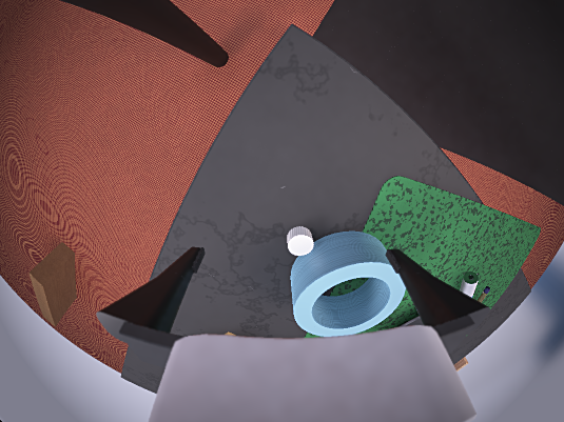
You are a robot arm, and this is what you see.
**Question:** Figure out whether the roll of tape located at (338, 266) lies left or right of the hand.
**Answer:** right

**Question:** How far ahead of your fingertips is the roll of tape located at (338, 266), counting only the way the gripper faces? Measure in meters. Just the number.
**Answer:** 0.038

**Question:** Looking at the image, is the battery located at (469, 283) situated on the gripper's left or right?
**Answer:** right

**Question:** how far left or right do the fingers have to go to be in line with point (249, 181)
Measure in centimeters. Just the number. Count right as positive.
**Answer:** -3.6

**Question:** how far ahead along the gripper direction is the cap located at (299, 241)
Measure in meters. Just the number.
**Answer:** 0.070

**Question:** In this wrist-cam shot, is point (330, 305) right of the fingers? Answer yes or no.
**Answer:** Yes.

